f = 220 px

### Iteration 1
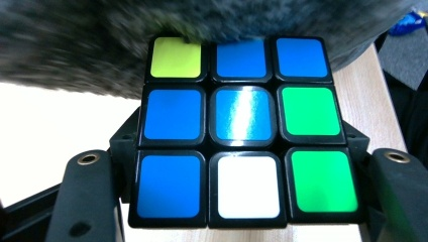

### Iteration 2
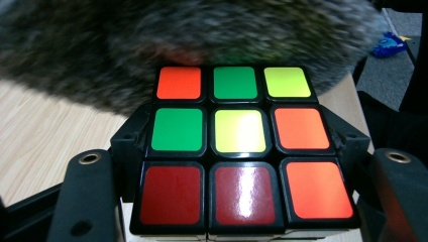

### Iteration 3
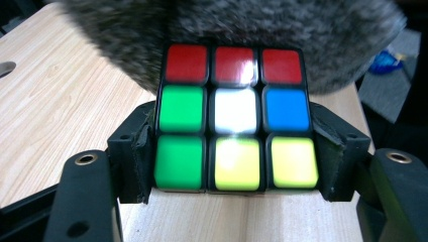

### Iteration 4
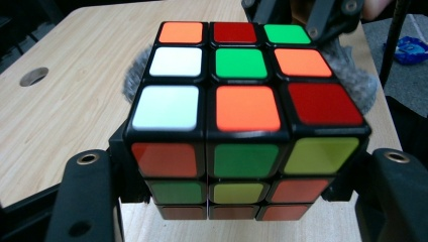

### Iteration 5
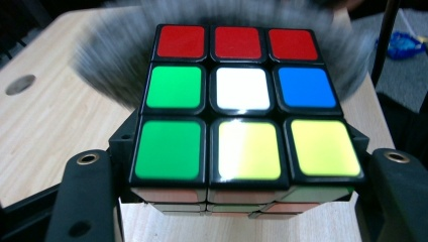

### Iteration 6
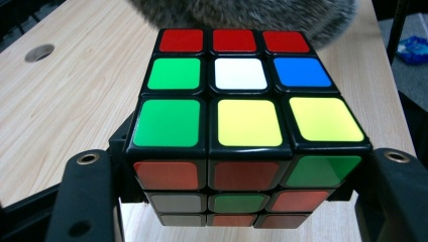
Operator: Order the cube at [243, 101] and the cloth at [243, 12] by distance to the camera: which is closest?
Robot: The cube.
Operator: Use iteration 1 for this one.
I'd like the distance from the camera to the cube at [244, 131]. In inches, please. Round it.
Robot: 3 in.
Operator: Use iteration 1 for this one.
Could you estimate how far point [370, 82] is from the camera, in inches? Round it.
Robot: 8 in.
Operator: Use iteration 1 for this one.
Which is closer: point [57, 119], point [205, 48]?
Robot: Point [205, 48].
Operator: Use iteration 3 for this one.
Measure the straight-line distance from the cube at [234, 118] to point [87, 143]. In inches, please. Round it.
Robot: 9 in.
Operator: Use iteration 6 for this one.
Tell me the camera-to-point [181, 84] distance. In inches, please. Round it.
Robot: 3 in.
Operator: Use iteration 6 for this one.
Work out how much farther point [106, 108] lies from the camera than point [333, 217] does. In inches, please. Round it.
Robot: 4 in.
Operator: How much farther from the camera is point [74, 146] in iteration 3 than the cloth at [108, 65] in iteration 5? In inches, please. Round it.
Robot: 5 in.
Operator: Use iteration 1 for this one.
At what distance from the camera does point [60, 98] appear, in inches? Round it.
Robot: 10 in.
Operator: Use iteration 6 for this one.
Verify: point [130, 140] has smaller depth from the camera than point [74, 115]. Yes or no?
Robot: Yes.
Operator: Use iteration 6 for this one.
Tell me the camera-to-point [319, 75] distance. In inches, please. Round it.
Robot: 3 in.
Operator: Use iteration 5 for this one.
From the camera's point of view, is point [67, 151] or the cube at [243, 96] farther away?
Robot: Point [67, 151].
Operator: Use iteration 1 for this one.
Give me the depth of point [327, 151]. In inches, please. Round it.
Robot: 3 in.
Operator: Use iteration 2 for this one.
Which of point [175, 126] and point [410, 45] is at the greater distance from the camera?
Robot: Point [410, 45].
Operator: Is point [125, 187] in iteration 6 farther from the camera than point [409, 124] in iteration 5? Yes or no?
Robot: No.
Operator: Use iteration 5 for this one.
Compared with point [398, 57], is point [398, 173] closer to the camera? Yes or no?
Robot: Yes.
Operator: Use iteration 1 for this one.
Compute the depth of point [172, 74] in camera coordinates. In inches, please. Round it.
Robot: 3 in.
